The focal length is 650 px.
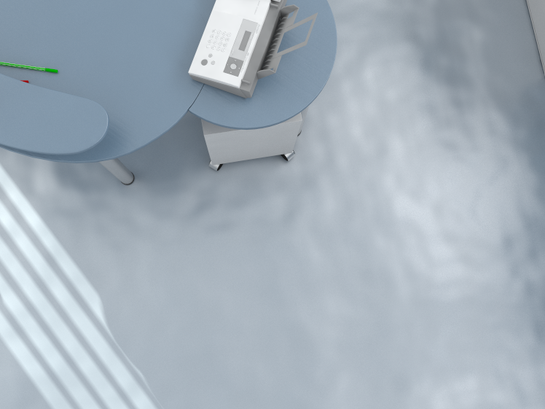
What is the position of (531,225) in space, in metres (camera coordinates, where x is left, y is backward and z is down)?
(-1.18, -2.89, 0.10)

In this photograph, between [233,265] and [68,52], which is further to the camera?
[233,265]

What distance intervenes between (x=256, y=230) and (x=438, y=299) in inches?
33.8

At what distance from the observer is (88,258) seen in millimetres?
2795

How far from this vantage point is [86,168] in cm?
285

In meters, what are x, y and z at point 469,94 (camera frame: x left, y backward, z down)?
(-0.91, -2.96, -0.51)

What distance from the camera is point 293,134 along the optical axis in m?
2.48

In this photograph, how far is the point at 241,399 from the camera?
2738 millimetres

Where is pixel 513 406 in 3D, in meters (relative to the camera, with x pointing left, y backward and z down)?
(-1.05, -2.78, 0.88)

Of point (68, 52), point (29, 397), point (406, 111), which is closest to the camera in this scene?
point (68, 52)

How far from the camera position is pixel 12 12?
214cm

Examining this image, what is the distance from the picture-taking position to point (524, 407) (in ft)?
9.11

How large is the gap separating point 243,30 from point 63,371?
5.28ft

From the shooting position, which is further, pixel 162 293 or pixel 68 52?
pixel 162 293

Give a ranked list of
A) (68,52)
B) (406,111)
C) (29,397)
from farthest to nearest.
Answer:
1. (406,111)
2. (29,397)
3. (68,52)

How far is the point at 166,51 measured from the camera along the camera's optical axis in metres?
2.14

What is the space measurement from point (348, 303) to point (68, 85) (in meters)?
1.46

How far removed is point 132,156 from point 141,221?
0.96ft

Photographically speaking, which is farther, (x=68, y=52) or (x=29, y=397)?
(x=29, y=397)

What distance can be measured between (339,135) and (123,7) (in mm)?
1145

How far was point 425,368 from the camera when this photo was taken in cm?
278

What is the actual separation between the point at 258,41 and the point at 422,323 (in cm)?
145

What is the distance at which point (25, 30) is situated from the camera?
2137 mm
